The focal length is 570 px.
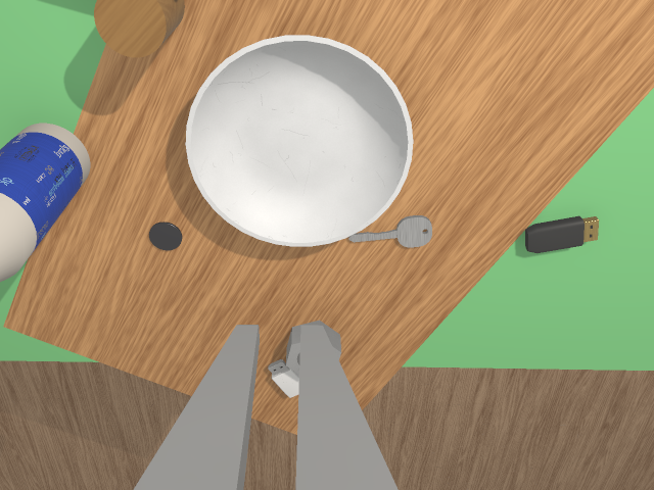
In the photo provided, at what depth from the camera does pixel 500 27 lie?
32.6 cm

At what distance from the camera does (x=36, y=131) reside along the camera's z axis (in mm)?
338

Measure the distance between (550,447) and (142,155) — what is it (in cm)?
165.7

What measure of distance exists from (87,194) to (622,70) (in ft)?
1.123

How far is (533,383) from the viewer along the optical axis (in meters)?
1.533

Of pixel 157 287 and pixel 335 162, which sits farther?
pixel 157 287

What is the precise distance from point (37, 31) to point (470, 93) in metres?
0.253

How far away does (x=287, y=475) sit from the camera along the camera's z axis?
67.97 inches

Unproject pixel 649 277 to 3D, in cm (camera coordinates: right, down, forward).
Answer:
(23.6, 2.4, 42.5)

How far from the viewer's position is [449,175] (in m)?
0.375

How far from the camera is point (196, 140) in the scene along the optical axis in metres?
0.335

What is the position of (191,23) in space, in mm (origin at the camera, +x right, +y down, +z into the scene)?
(-76, -124, 320)

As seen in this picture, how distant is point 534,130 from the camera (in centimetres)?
36.0

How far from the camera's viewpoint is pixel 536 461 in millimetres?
1715

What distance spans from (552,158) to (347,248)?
14.6cm
